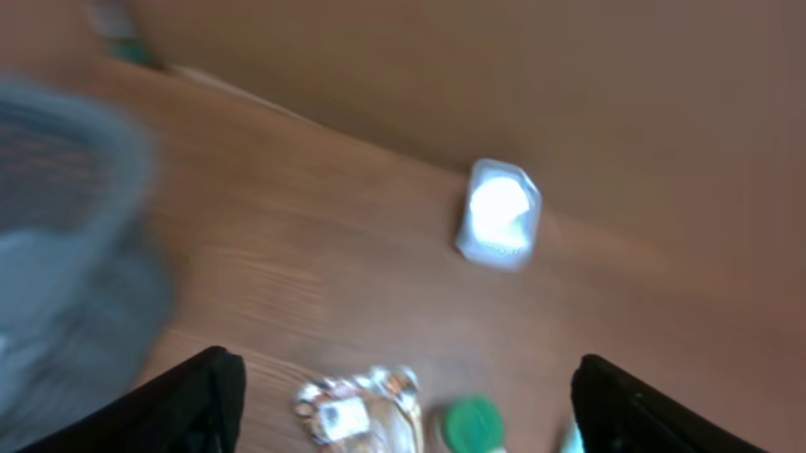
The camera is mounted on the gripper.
(1) If you guide a person facing the camera toward the grey slatted basket at x=85, y=285 by clock directions, with 12 straight ahead, is it closer to 3 o'clock or 9 o'clock?
Solution: 3 o'clock.
(2) If this photo were flipped horizontally, which side would the grey slatted basket at x=85, y=285 be on, right or left?
Solution: Right.
